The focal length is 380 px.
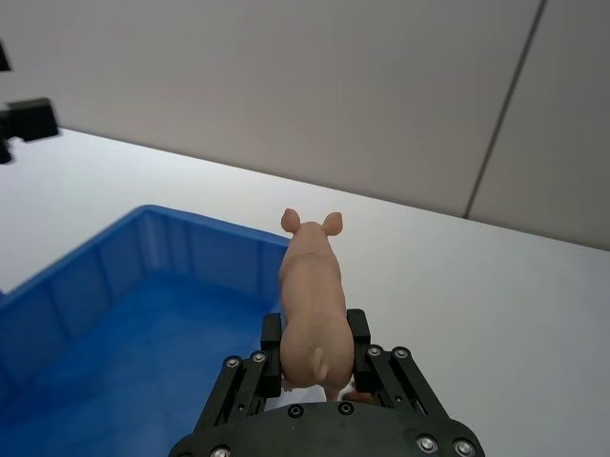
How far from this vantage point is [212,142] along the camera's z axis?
2.012 ft

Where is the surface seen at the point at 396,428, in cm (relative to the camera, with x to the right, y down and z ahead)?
(2.4, 5.3, 9.8)

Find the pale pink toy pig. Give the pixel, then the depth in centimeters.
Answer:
(310, 287), 15.6 centimeters

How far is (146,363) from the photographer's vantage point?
11.43 inches

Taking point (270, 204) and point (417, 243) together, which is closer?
point (417, 243)

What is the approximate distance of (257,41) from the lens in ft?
1.669

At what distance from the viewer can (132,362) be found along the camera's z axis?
29.0cm

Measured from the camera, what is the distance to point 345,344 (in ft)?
0.473

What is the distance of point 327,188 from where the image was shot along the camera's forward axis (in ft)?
1.936

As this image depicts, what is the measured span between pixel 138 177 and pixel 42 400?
1.173ft

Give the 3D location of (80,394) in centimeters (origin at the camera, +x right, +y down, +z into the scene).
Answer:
(-15.9, 11.8, 26.5)

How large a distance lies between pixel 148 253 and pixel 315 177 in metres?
0.298

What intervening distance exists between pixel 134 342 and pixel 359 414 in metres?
0.257

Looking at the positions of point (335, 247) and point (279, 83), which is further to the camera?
point (279, 83)

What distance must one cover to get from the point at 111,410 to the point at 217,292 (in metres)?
0.134

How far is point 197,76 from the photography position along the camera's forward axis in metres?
0.561

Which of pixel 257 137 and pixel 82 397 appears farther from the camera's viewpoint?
pixel 257 137

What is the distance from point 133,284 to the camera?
14.01 inches
